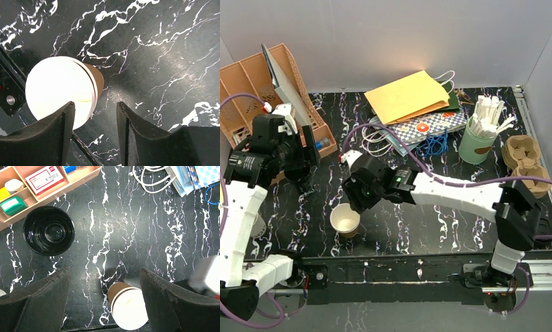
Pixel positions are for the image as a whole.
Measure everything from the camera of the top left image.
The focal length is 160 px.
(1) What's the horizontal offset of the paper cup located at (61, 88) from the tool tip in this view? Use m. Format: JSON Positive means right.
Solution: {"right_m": -0.039}
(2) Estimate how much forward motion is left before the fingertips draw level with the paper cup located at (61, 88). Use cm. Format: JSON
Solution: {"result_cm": 3.2}
